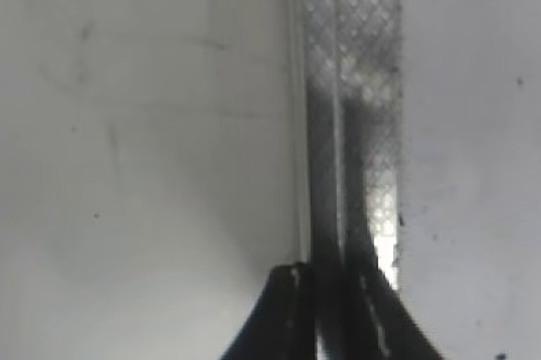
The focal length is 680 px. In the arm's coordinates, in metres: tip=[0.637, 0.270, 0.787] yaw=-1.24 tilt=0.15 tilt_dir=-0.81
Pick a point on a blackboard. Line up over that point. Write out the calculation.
Blackboard: pixel (525, 106)
Going straight down, the gripper lands at: (313, 320)
Error right in the picture ≈ 0.034 m
Error up in the picture ≈ 0.041 m
Picture right, in the arm's axes = (cos(yaw), sin(yaw)) = (cos(-1.24), sin(-1.24)) = (0.325, -0.946)
Picture up, in the arm's axes = (-sin(yaw), cos(yaw)) = (0.946, 0.325)
Move = error right * picture right + error up * picture up = 0.034 * (0.325, -0.946) + 0.041 * (0.946, 0.325) = (0.050, -0.019) m
Target = tip + move = (0.637, 0.270) + (0.050, -0.019) = (0.687, 0.251) m
Length of the move = sqrt(0.050^2 + (-0.019)^2) = 0.053 m
Already lined up (within 0.02 m)? 0.053 >= 0.02, so no
